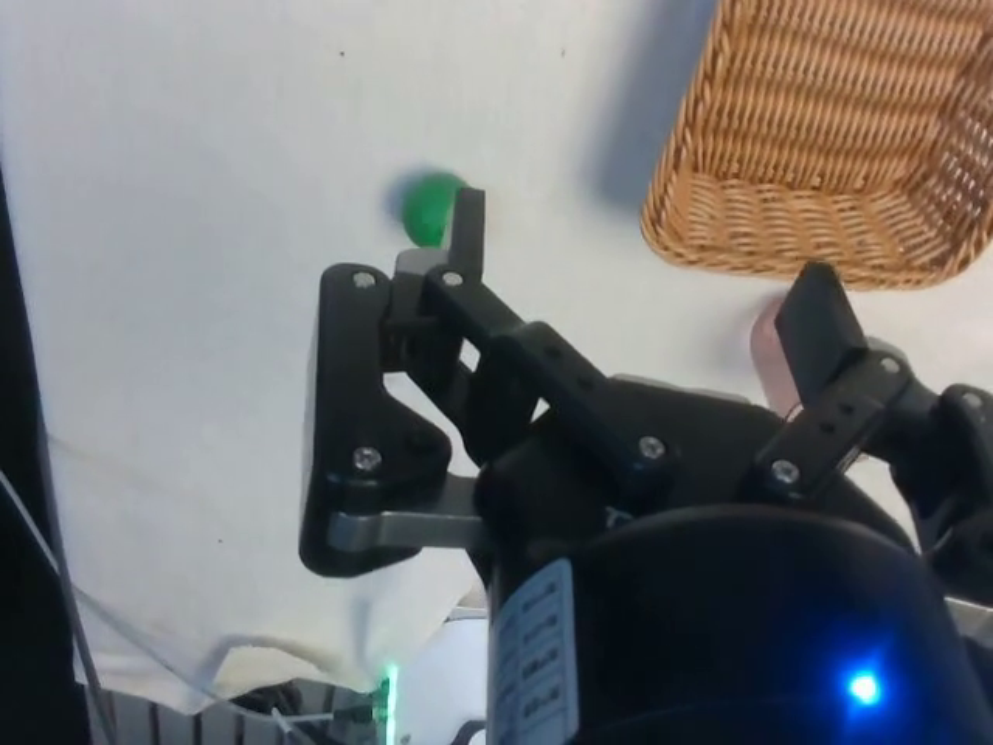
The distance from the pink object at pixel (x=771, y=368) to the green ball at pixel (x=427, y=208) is 23.2 centimetres.
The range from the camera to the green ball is 51.1 centimetres.
